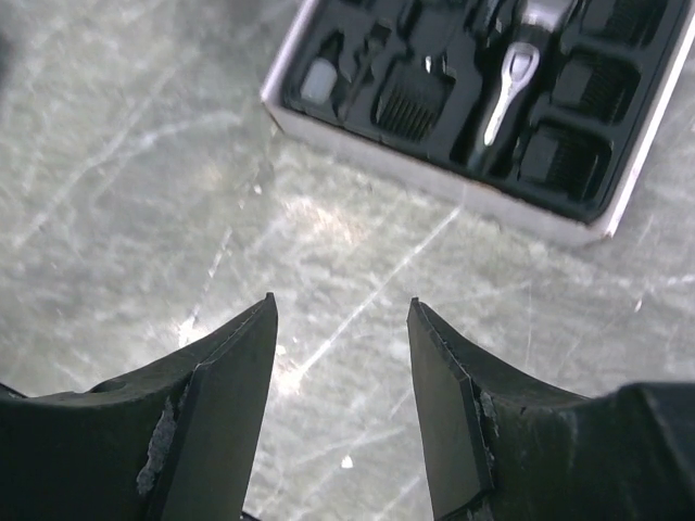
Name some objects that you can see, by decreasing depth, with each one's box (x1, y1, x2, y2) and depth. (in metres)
1. small bottle: [300, 31, 344, 105]; 0.332 m
2. black brush: [337, 23, 391, 123]; 0.330 m
3. black organizer tray: [283, 0, 691, 224]; 0.326 m
4. black brush: [375, 59, 451, 142]; 0.324 m
5. black brush: [582, 0, 667, 47]; 0.308 m
6. black brush: [552, 56, 640, 125]; 0.307 m

